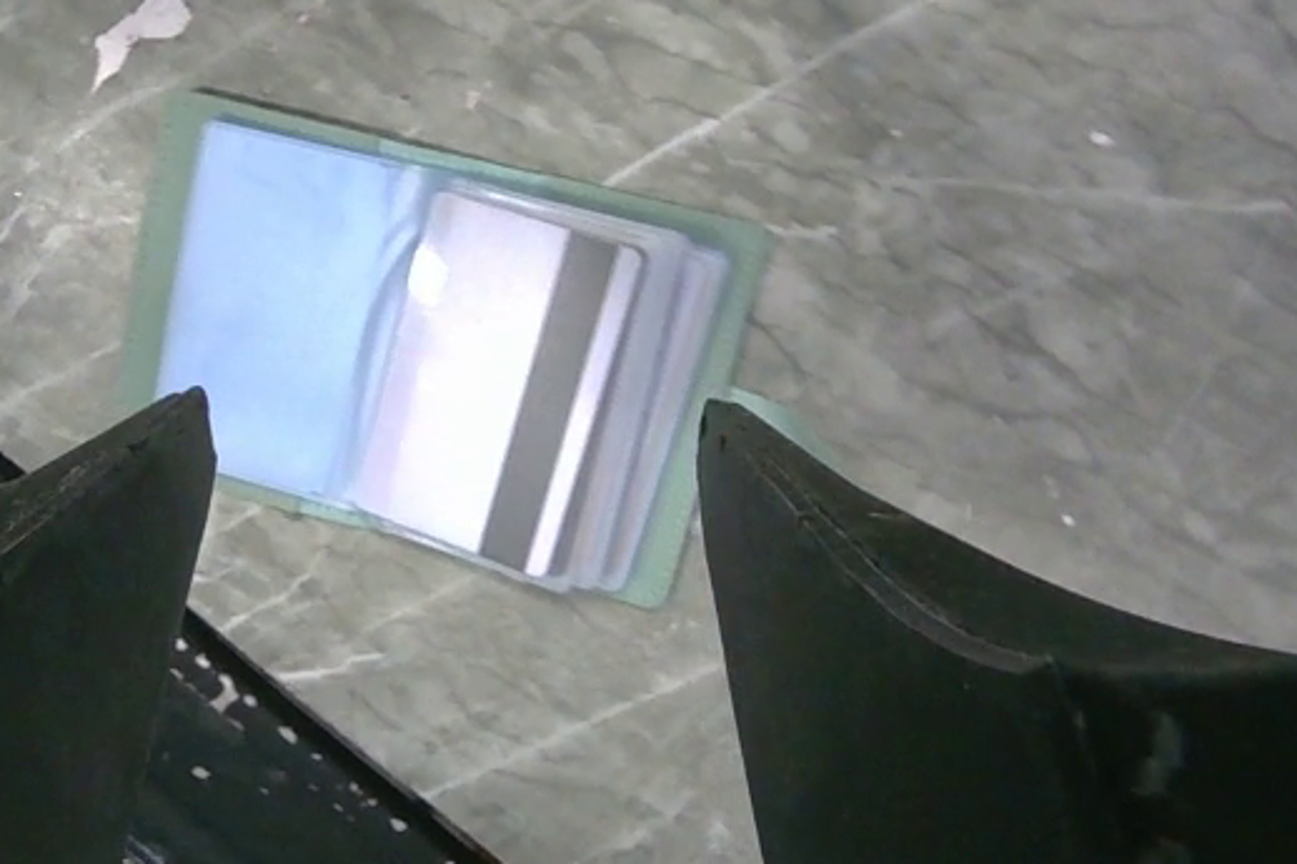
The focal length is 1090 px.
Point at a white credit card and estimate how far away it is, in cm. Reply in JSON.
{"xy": [519, 289], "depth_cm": 26.6}
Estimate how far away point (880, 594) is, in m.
0.08
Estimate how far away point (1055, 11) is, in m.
0.26
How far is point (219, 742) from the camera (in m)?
0.31
